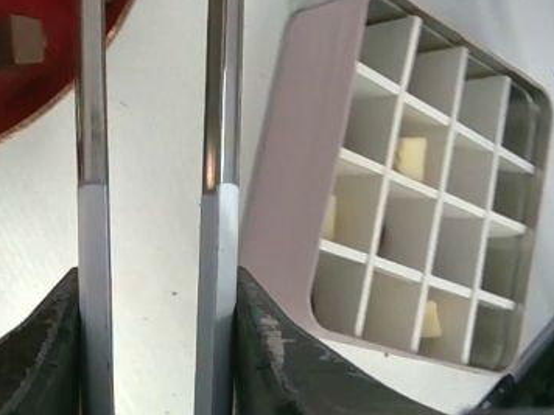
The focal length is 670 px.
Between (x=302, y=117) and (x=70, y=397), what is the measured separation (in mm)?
270

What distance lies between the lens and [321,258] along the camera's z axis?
0.35 m

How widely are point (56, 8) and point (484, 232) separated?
272 mm

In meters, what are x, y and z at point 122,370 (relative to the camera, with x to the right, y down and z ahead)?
(-0.075, 0.078, 0.316)

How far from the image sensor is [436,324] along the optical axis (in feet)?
1.34

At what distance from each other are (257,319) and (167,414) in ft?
0.80

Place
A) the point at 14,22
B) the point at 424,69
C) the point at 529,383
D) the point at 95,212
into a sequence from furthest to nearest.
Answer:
1. the point at 529,383
2. the point at 424,69
3. the point at 14,22
4. the point at 95,212

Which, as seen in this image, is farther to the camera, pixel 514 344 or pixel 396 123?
pixel 514 344

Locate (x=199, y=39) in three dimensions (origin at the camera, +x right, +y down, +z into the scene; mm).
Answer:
(-41, -87, 345)

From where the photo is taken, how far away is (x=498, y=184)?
1.490 feet

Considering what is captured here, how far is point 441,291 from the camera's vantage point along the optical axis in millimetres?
400

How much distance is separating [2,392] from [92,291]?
0.04m

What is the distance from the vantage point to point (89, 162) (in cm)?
11.1

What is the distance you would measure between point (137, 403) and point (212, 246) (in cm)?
23.2

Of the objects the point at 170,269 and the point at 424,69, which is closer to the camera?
the point at 170,269

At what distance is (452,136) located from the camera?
1.298 feet

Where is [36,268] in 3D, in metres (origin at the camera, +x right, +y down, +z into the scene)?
(-0.107, 0.027, 0.287)

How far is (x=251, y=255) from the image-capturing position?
0.35 metres

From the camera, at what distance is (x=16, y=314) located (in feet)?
0.92

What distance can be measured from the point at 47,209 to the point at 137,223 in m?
0.05

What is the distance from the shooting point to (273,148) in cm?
36.3

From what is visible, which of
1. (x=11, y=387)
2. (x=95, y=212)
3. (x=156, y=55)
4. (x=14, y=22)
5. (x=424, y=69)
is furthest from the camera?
(x=424, y=69)
